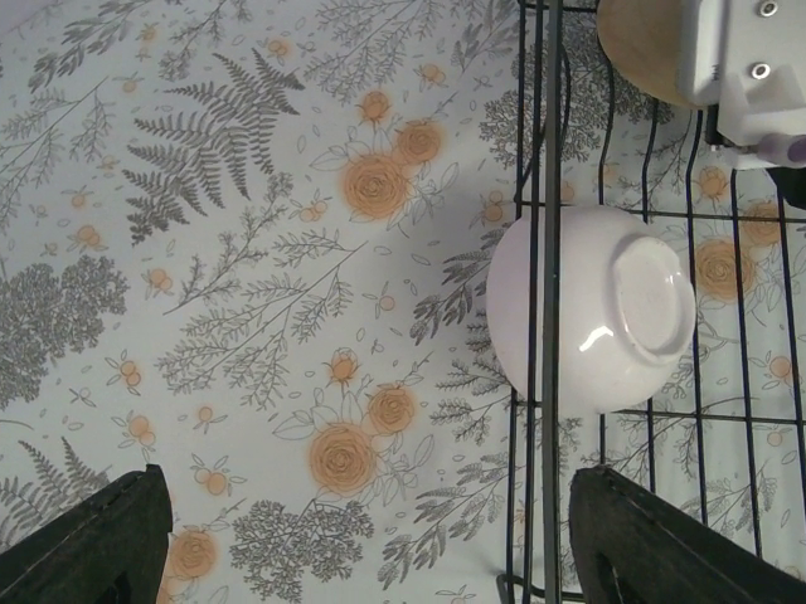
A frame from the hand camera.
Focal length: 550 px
**Which side should I shove the rack near 529,579 from, right or left, so it slides out of the frame across the more distant side edge?**
right

**Starting from the centre of the picture, which direction leads away from the rack near 529,579, left or right?**
left

**If the picture stays fixed, which way must the frame move to put the white bowl near 626,324 in the centre, right or left?**
right

